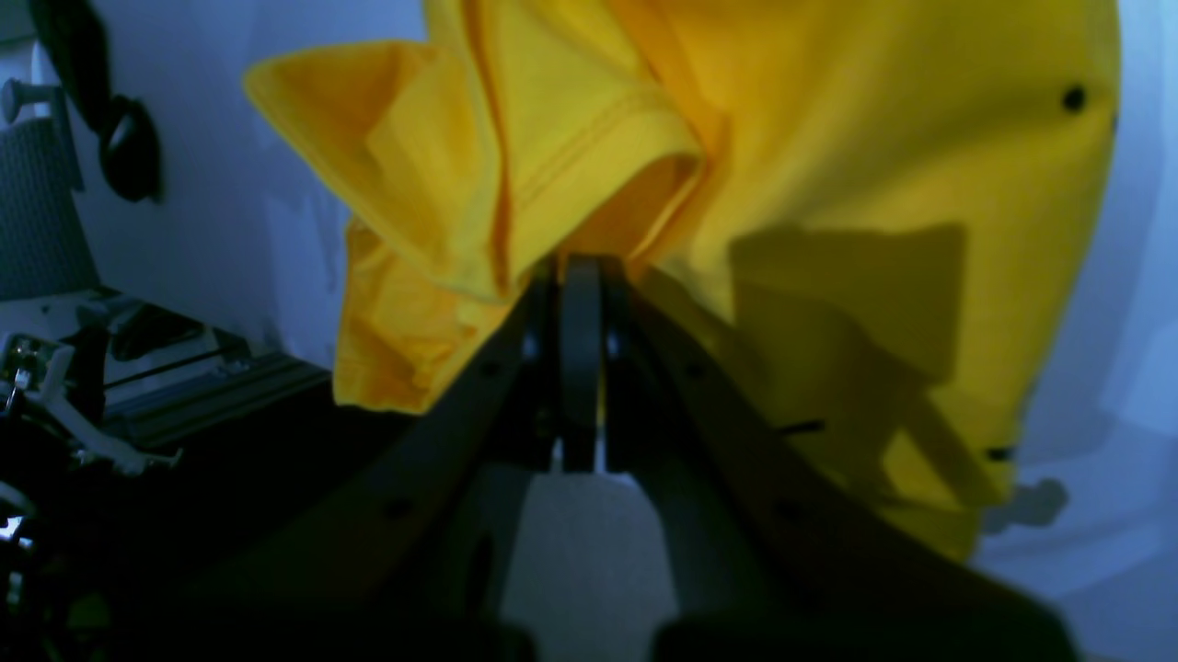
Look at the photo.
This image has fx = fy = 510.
Input: What is the longest dimension of the black mouse at pixel (129, 141) in cm? Round it.
Output: about 9cm
Input: Estimate depth: the black mouse at pixel (129, 141). [cm] Round it.
Output: about 43cm
